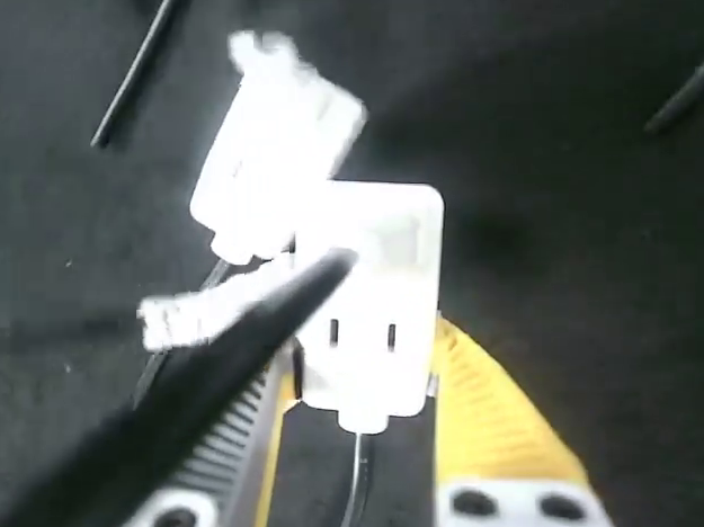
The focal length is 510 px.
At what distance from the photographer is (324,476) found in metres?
0.17

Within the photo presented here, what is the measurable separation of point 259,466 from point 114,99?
4.67 inches

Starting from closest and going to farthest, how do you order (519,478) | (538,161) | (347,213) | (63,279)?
(519,478) < (347,213) < (538,161) < (63,279)

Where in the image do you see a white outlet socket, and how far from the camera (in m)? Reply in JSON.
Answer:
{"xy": [381, 276], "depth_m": 0.112}

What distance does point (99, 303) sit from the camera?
17.0cm

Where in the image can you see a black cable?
(207,366)

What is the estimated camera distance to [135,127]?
0.502 ft

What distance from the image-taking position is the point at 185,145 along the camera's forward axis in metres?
0.15

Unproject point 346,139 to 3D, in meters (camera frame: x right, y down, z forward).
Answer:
(-0.001, -0.029, 0.121)

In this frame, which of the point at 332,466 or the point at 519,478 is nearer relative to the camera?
the point at 519,478

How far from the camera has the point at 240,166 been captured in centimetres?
12.7

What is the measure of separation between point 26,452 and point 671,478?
0.22m

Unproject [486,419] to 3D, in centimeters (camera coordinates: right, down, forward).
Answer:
(2.5, 2.9, 9.6)

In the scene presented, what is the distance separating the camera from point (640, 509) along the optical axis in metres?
0.16

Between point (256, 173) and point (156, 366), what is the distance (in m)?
0.09

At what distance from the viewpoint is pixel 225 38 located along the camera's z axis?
0.14 meters

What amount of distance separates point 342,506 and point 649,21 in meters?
0.17

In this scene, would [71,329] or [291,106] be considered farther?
[71,329]

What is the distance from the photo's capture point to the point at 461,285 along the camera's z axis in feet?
0.50
